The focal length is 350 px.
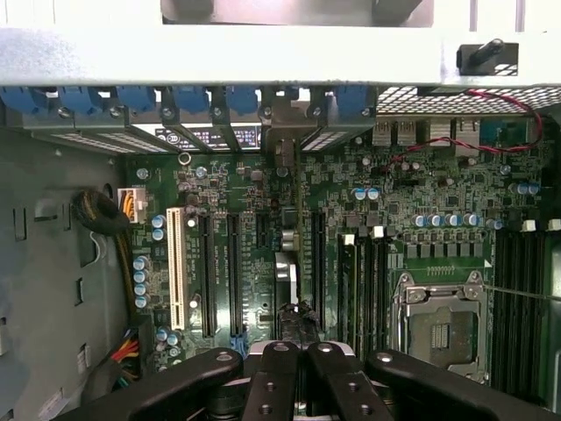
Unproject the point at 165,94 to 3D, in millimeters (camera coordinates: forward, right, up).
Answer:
(138, -46, 48)

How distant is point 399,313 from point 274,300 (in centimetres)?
9.5

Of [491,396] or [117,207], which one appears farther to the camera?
[117,207]

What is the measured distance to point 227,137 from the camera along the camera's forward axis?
179 mm

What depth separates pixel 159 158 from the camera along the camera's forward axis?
24.6cm

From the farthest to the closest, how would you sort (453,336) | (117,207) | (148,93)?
(453,336) → (117,207) → (148,93)

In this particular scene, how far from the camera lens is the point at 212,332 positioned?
0.833ft

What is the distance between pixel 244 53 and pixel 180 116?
0.051 metres

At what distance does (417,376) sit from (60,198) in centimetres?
17.9

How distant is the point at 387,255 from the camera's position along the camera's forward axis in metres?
0.257

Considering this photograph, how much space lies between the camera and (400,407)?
9.6 cm

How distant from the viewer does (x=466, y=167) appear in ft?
0.846

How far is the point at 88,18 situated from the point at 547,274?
40.3 cm

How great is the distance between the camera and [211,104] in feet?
0.455

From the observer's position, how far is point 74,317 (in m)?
0.188

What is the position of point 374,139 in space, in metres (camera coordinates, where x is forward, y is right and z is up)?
(0.238, 0.066, 0.052)

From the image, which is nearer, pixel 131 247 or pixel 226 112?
pixel 226 112

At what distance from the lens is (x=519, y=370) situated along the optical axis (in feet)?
0.892

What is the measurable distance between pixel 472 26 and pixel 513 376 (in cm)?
28.1

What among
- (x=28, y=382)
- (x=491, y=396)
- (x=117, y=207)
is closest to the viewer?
(x=491, y=396)

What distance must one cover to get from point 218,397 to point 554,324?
0.967 ft

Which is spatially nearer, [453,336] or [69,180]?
[69,180]

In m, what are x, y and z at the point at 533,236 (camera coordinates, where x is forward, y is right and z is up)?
(0.259, 0.192, -0.017)
